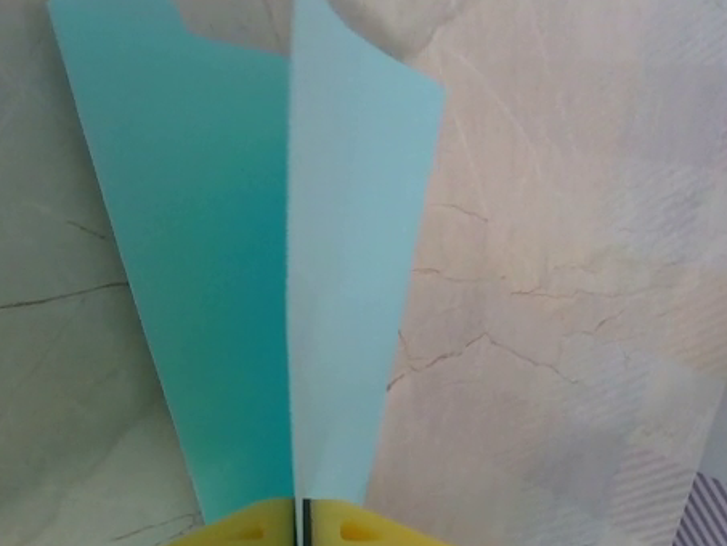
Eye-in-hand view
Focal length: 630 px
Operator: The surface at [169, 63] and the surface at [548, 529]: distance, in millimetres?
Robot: 268mm
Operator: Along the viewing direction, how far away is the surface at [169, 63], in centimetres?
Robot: 9.4cm
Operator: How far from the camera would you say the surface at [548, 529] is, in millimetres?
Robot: 288mm
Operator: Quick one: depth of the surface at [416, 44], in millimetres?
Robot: 137mm
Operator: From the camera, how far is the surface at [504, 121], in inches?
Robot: 6.8in
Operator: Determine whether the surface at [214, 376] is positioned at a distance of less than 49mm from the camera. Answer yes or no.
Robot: no
